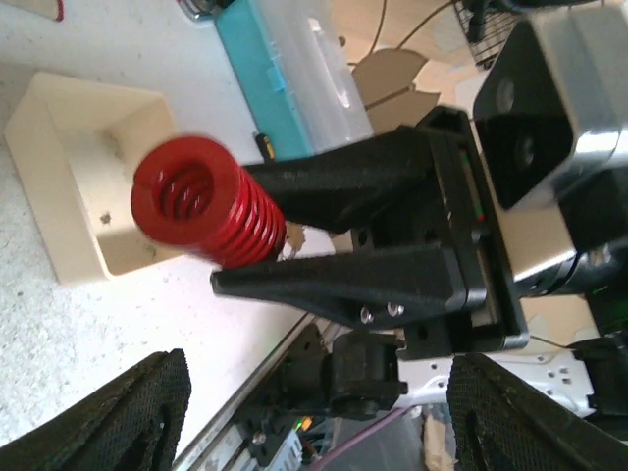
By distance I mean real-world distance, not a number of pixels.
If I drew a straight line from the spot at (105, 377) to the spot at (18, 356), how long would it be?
6.4 centimeters.

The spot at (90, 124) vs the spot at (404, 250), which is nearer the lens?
The spot at (404, 250).

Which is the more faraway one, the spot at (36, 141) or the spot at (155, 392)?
The spot at (36, 141).

